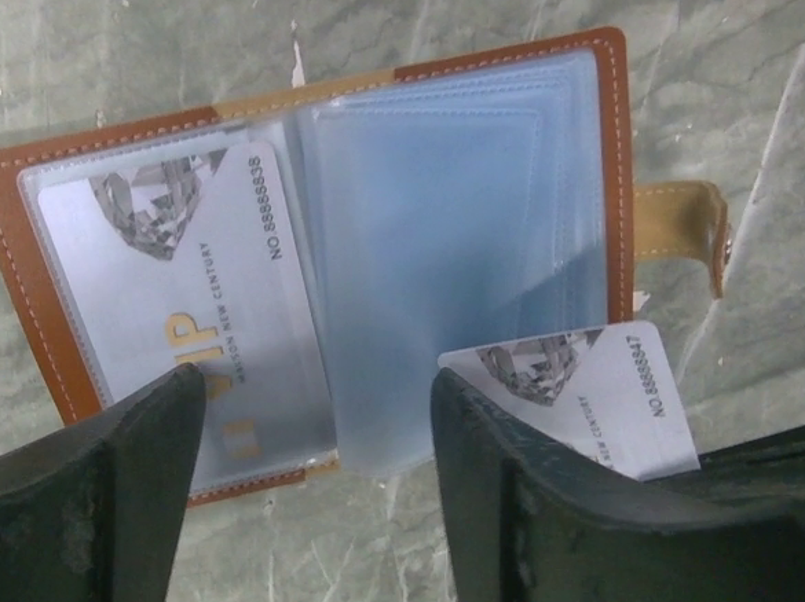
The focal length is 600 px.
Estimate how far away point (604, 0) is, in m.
0.148
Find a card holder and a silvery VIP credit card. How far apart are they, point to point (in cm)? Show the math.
Card holder: at (428, 179), depth ≈ 14.4 cm
Silvery VIP credit card: at (164, 231), depth ≈ 14.0 cm
Gap in the image plane ≈ 6.4 cm
Depth gap = 14.4 - 14.0 = 0.4 cm
Total distance = √(gap in the image plane² + depth gap²) = √(6.4² + 0.4²) = 6.4 cm
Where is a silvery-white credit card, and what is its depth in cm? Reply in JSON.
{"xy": [582, 382], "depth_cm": 15.2}
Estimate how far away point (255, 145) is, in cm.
13.9
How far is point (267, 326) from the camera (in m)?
0.149
